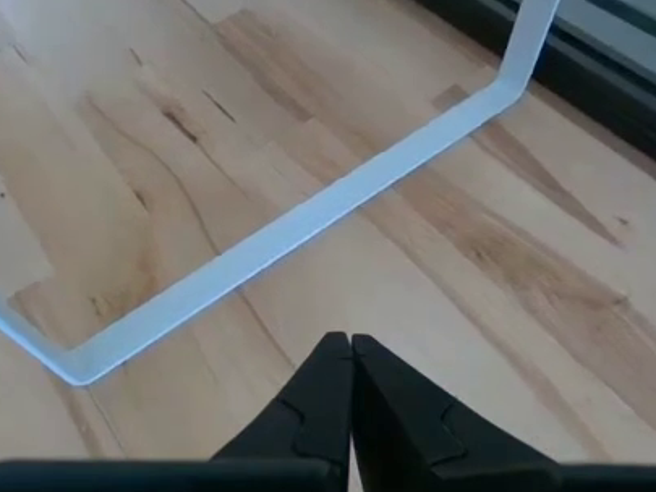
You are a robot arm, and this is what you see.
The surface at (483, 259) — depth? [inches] 8.1in
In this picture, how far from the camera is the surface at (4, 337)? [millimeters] 187mm
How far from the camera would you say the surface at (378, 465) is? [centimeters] 7.9cm
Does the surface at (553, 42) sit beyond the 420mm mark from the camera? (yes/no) no
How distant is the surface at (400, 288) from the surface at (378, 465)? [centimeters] 12.2cm
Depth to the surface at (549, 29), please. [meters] 0.248m
